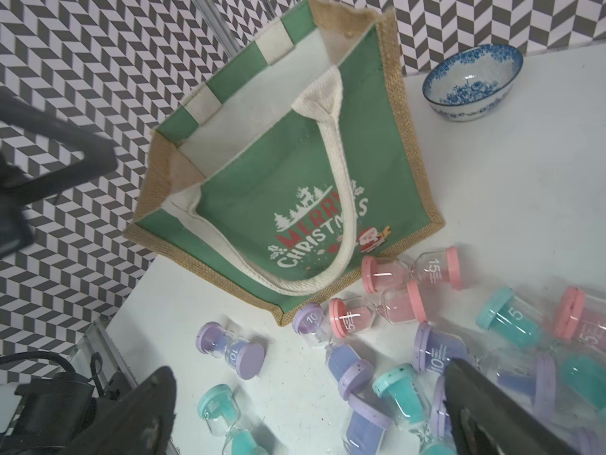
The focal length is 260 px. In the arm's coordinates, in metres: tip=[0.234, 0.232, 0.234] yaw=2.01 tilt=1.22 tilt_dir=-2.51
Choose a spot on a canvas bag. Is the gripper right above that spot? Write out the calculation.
Canvas bag: at (291, 138)
Going straight down, the gripper lands at: (406, 438)
Offset right in the image ≈ -0.004 m
Offset up in the image ≈ 0.152 m
Image right, in the arm's axes = (cos(yaw), sin(yaw)) = (cos(2.01), sin(2.01)) = (-0.425, 0.905)
Image up, in the arm's axes = (-sin(yaw), cos(yaw)) = (-0.905, -0.425)
Move = offset right · image right + offset up · image up = -0.004 · (-0.425, 0.905) + 0.152 · (-0.905, -0.425) = (-0.136, -0.068) m
New position = tip + move = (0.234, 0.232) + (-0.136, -0.068) = (0.098, 0.164) m
Length of the move = √((-0.136)² + (-0.068)²) = 0.152 m
Lined up (within 0.02 m)? 0.152 ≥ 0.02, so no
